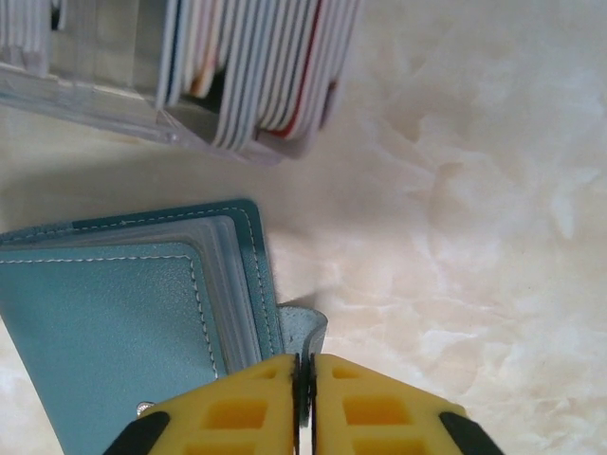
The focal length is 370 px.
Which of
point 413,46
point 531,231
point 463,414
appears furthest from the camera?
point 531,231

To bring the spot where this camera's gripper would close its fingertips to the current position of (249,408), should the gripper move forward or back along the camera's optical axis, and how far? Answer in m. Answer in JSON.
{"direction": "back", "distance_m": 0.024}

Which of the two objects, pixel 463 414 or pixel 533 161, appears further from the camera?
pixel 533 161

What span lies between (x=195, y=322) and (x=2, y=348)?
8.3 centimetres

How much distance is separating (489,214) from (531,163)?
2.1 cm

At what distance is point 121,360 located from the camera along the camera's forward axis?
0.104m

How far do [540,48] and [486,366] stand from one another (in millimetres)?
117

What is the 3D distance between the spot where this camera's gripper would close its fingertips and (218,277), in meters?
0.036

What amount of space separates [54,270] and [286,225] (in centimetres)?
6.7

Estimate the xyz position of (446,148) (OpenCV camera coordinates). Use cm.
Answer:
(4.6, -2.7, 12.0)

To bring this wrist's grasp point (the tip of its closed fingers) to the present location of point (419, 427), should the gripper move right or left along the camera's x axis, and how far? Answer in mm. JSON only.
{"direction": "right", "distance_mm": 18}

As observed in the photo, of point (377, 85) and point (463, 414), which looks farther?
point (377, 85)

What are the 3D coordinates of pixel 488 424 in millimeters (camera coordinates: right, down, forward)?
(81, 84, 160)

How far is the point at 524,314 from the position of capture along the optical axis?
14.4 centimetres

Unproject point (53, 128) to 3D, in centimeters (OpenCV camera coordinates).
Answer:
(-7.4, -3.1, 10.9)

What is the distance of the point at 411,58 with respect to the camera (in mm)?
111

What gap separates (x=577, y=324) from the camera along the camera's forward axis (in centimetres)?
14.7

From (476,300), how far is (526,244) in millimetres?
27

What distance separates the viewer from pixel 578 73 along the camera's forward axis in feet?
0.381

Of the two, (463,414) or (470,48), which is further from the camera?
(470,48)

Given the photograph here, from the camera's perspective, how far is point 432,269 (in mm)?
134

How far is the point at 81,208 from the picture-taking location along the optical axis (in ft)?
0.385

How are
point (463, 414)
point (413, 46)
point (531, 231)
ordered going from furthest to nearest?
point (531, 231), point (413, 46), point (463, 414)

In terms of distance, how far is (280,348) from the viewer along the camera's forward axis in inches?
5.00

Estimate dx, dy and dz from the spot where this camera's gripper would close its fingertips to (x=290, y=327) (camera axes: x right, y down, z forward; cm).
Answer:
(-0.5, -0.1, 4.0)

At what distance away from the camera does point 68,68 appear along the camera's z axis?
104 millimetres

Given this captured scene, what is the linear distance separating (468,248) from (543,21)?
0.074 m
